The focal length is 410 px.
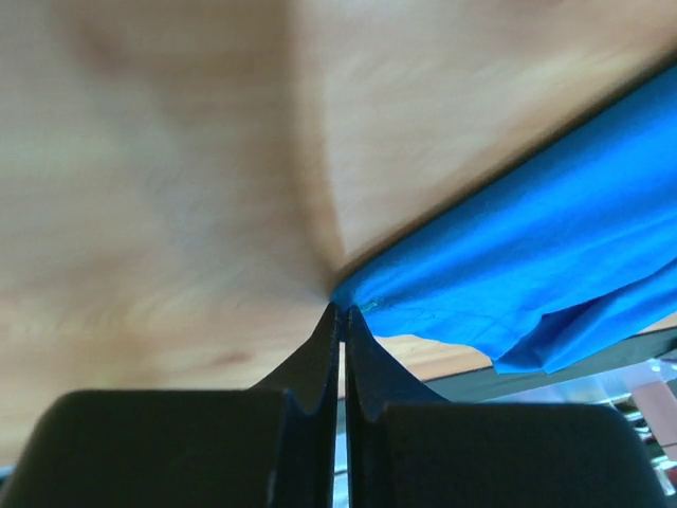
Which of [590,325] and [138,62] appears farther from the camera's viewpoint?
[590,325]

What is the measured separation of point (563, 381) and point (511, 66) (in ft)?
1.44

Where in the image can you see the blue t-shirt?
(529, 274)

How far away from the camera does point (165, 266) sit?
110 mm

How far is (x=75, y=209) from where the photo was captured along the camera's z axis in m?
0.09

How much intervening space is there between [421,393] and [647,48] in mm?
94

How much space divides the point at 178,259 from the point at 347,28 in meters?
0.07

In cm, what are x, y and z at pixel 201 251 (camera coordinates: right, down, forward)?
(-3.8, -0.1, 10.8)

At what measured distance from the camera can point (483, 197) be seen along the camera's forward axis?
0.373 ft

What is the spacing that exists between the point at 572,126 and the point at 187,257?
0.10 metres

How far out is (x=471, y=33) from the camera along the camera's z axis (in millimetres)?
73

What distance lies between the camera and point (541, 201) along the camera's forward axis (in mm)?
114

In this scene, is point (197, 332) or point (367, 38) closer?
point (367, 38)

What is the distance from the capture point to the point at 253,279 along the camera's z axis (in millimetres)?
127

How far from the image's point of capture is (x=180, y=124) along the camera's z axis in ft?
0.24

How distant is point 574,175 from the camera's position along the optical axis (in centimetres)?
10.7

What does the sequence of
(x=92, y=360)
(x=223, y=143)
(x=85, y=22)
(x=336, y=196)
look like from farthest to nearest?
1. (x=92, y=360)
2. (x=336, y=196)
3. (x=223, y=143)
4. (x=85, y=22)

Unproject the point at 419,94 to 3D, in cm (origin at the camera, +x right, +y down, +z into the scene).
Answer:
(1.5, -3.2, 8.1)
